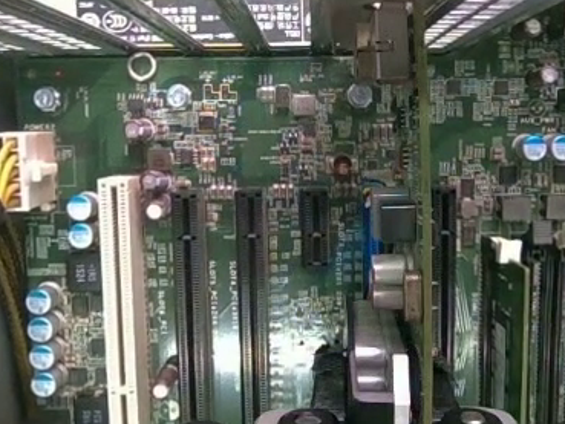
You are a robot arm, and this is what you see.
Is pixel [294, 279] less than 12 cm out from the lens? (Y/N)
N.
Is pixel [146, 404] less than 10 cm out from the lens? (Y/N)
N.
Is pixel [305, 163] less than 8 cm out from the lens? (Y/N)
N.
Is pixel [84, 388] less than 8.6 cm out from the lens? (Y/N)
N.
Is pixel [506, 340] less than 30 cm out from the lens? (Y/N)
Y.
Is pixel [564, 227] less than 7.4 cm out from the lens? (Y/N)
N.
